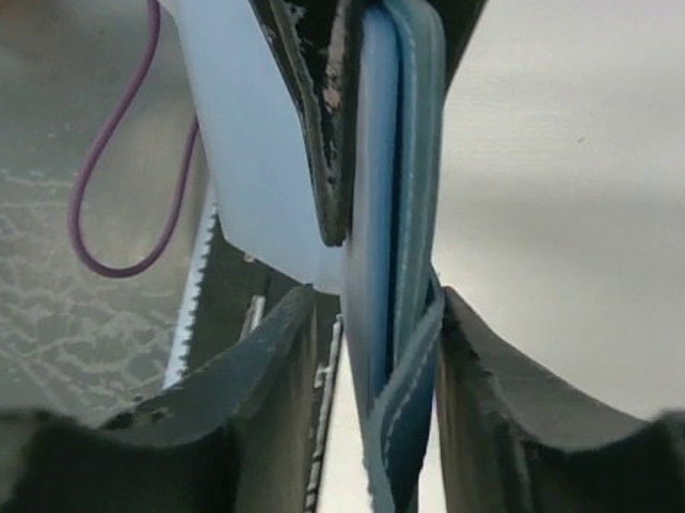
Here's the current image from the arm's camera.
Of the spot at pixel (560, 183) and the spot at pixel (281, 58), the one sitting further away is the spot at pixel (560, 183).
The spot at pixel (572, 255) has a depth from the camera of 40 centimetres.
Comparing how far the spot at pixel (522, 5) and the spot at pixel (170, 77) are from the camera, the nearer is the spot at pixel (522, 5).
Relative to the camera, the spot at pixel (297, 374) sits at a depth of 13 centimetres.
As the crow flies, the spot at pixel (572, 255) to the spot at pixel (560, 183) is 5 centimetres.
